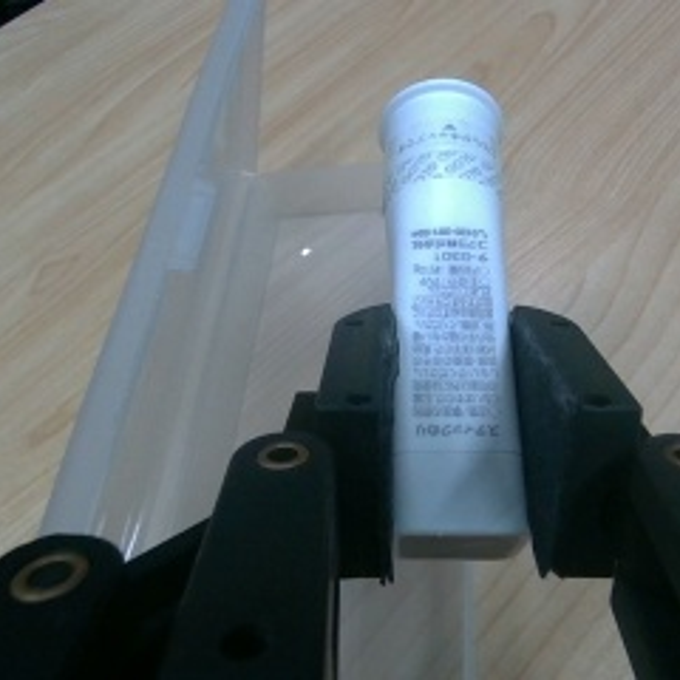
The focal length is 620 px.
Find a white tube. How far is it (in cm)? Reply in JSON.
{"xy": [454, 327], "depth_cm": 9.9}
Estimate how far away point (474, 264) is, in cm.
10.5
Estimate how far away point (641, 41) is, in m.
0.240
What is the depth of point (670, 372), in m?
0.167
